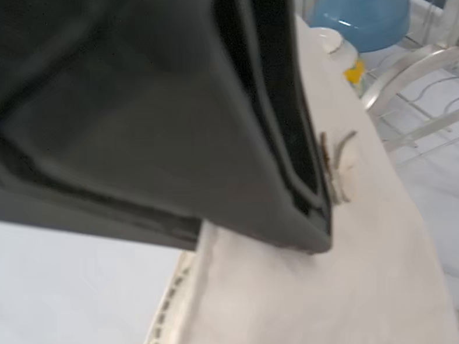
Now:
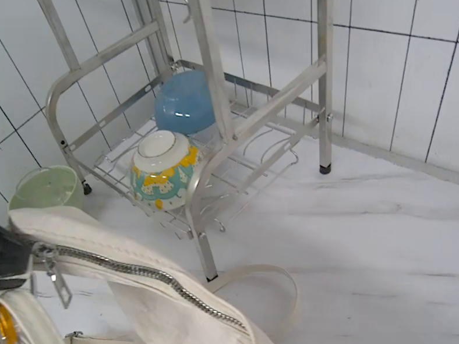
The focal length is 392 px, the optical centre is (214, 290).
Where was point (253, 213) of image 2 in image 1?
[402, 180]
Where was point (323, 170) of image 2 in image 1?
out of view
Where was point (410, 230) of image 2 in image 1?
out of view
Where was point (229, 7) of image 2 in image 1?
out of view
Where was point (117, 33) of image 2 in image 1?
out of view
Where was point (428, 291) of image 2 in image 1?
out of view
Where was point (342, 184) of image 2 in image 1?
out of view
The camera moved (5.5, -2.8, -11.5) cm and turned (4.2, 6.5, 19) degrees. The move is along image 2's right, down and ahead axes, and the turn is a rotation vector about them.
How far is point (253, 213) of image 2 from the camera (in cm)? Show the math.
In image 1: (402, 180)
Lens distortion: small, but non-square pixels can throw off triangulation
Depth by eye ~ 55.3 cm
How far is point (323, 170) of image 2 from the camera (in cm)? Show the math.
In image 1: out of view, so can't triangulate
Depth by eye ~ 55.9 cm
